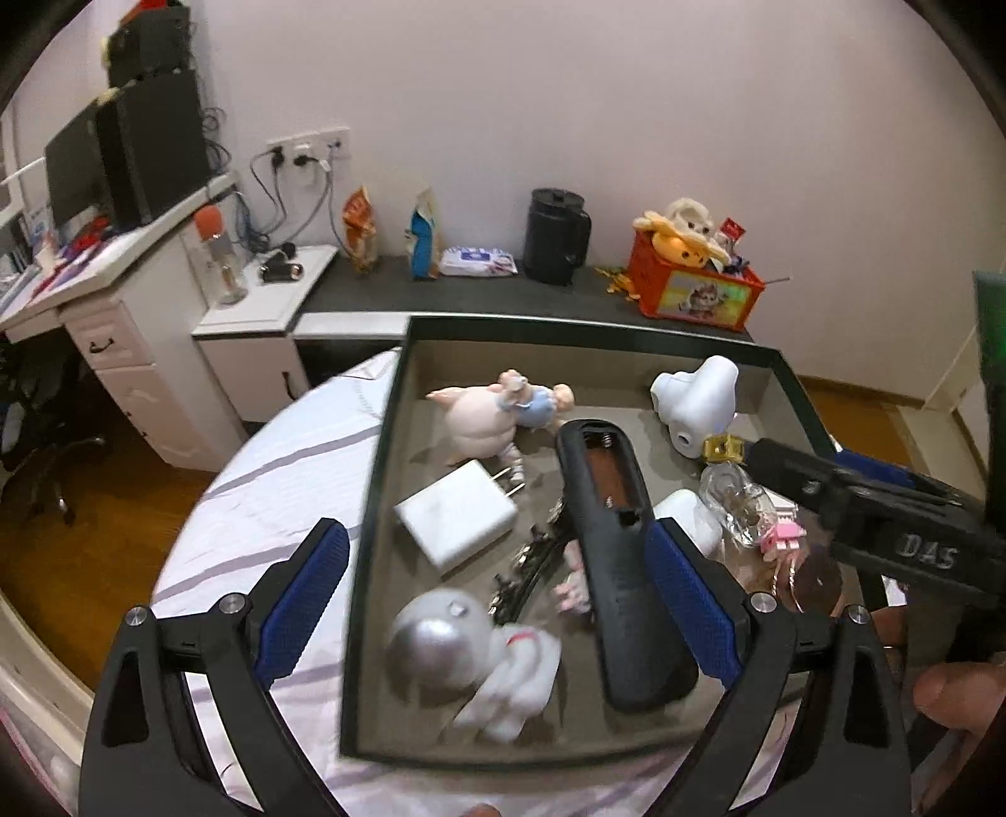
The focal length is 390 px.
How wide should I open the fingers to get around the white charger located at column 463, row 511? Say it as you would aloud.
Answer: Five centimetres.
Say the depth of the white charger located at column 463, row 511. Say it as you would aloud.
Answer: Eighteen centimetres.
